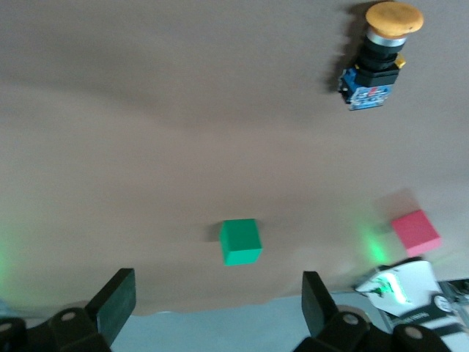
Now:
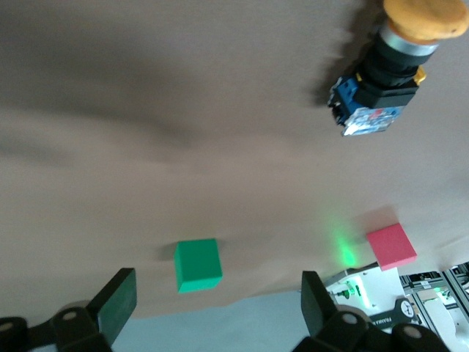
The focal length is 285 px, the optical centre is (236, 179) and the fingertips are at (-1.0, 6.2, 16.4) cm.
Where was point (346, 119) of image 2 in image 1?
[351, 97]
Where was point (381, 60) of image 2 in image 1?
[370, 53]
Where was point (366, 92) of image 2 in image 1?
[362, 75]
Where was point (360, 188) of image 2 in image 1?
[376, 169]
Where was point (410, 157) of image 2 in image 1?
[414, 136]
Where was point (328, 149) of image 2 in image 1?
[343, 129]
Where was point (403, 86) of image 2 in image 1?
[388, 69]
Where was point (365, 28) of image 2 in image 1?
[358, 33]
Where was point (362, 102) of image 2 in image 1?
[360, 83]
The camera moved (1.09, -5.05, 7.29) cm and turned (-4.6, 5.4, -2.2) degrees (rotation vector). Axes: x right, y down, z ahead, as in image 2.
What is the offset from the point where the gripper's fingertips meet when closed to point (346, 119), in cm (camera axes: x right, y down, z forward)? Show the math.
In image 1: (351, 97)
Lens distortion: small
Without the rotation = (351, 97) rotated by (4.6, -5.4, 2.2) degrees = (327, 79)
Parallax in y = 79 − 119 = -40 px
Pixels from centre = 79 − 179 = -100 px
Depth = (focal length × move down − pixels from centre × move ahead) / parallax = (285 × (-5.05) − (-100) × 7.29) / (-40) = (-1439.25 − (-729)) / (-40) = -710.25 / (-40) = 17.8 cm
Right of the camera = (x − centre x) × depth / focal length = (346 − 236) × 17.8 / 285 = 6.9 cm
Down from the camera = (y − centre y) × depth / focal length = (119 − 179) × 17.8 / 285 = -3.7 cm
Offset = (right, down, depth) − fingertips = (6.9, -3.7, 17.8) − (-1.0, 6.2, 16.4) = (7.9, -9.9, 1.4) cm
Between the fingers? no
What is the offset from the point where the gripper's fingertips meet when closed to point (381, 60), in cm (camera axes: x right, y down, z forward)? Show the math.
In image 1: (370, 53)
Lens distortion: small
Without the rotation = (370, 53) rotated by (4.6, -5.4, 2.2) degrees = (348, 35)
Parallax in x = 348 − 381 = -33 px
Pixels from centre = 348 − 236 = 112 px
Depth = (focal length × move right − pixels from centre × move ahead) / parallax = (285 × 1.09 − 112 × 7.29) / (-33) = (310.65 − 816.48) / (-33) = -505.83 / (-33) = 15.3 cm
Right of the camera = (x − centre x) × depth / focal length = (381 − 236) × 15.3 / 285 = 7.8 cm
Down from the camera = (y − centre y) × depth / focal length = (60 − 179) × 15.3 / 285 = -6.4 cm
Offset = (right, down, depth) − fingertips = (7.8, -6.4, 15.3) − (-1.0, 6.2, 16.4) = (8.8, -12.6, -1.1) cm
Between the fingers? no
